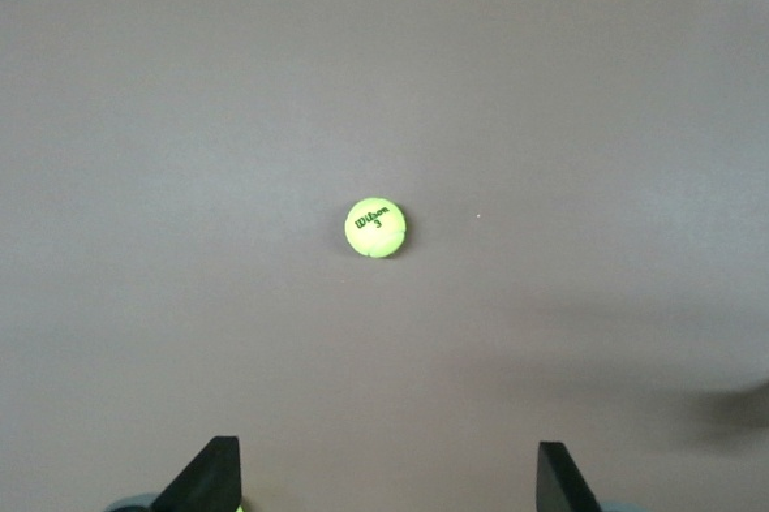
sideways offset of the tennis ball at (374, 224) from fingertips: left: 0.042 m
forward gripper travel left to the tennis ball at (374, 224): 0.406 m
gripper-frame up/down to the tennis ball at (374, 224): up: 0.087 m
